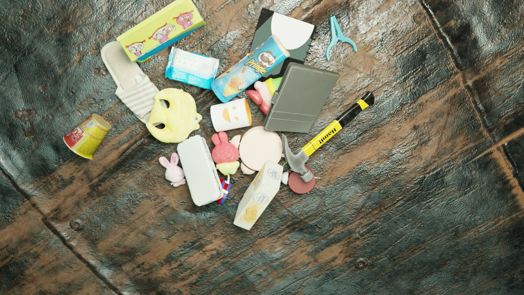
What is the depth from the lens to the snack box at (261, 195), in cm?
113.3
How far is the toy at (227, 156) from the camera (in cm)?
112.2
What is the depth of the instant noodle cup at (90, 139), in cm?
113.9
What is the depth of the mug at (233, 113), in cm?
110.5
